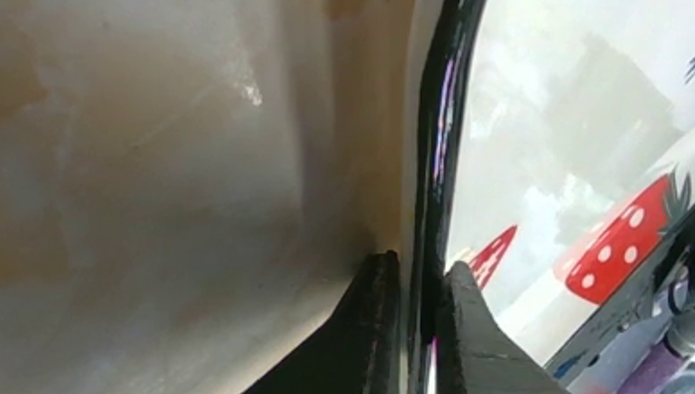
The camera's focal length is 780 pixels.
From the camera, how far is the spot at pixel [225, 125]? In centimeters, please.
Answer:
8.9 centimeters
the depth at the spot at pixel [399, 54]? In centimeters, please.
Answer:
10.6 centimeters
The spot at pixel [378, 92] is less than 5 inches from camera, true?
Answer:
yes
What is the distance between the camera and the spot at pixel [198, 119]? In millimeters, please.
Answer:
85 millimeters
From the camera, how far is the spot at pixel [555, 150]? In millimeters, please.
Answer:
178 millimeters
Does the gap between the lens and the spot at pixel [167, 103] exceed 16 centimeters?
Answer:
no
